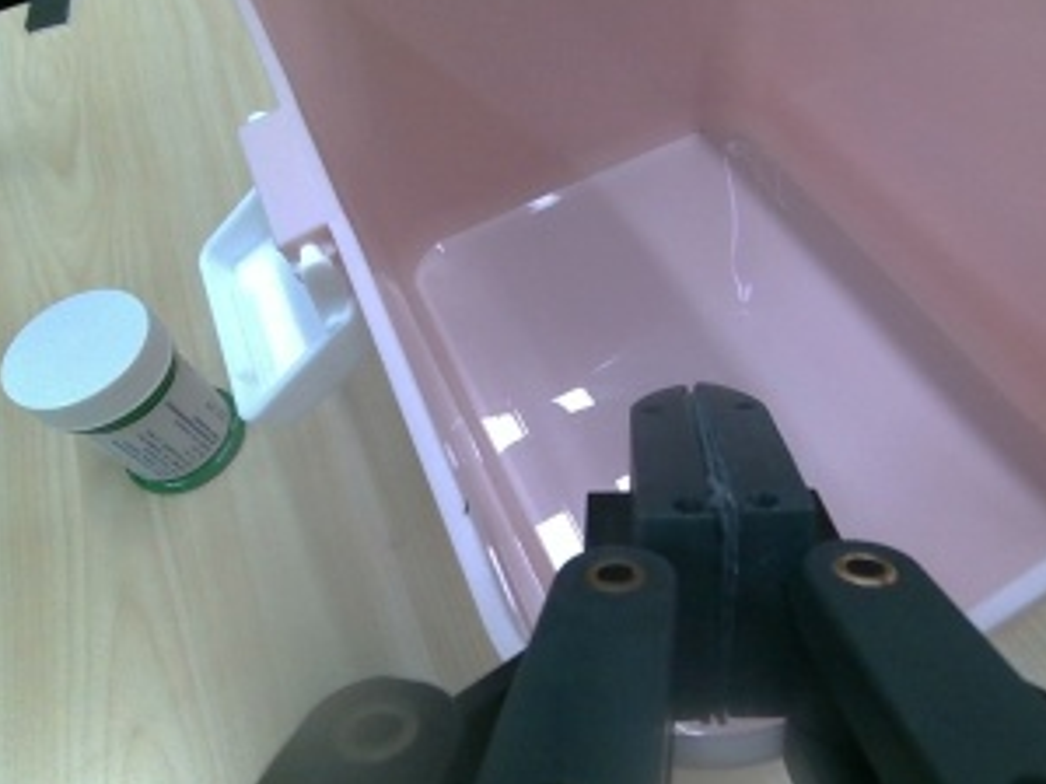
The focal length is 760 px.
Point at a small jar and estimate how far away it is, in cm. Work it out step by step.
Pixel: (92, 372)
Edges: (96, 439), (166, 335)
Size in pixels = sqrt((166 - 96)**2 + (439 - 335)**2) = 125 px
Physical size ~ 3.4 cm
Depth = focal length * physical size / size in pixels = 760 * 3.4 / 125 = 20.7 cm
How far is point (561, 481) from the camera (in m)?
0.227
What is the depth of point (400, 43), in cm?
22.6
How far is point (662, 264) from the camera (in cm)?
26.6
